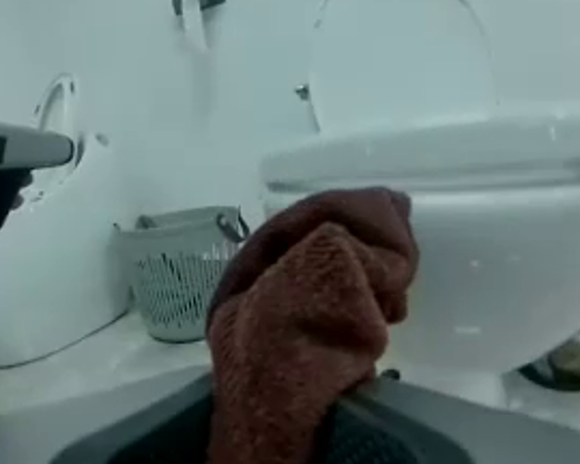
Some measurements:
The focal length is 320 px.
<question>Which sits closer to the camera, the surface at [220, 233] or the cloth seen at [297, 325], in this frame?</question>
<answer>cloth seen at [297, 325]</answer>
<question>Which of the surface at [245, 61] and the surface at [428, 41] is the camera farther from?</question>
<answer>surface at [245, 61]</answer>
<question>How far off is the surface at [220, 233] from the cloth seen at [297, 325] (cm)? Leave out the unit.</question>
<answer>71.0</answer>
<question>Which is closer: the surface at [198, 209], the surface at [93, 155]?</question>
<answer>surface at [93, 155]</answer>
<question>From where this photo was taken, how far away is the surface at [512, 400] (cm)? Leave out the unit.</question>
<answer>45.0</answer>
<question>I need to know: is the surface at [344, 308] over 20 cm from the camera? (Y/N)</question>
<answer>N</answer>
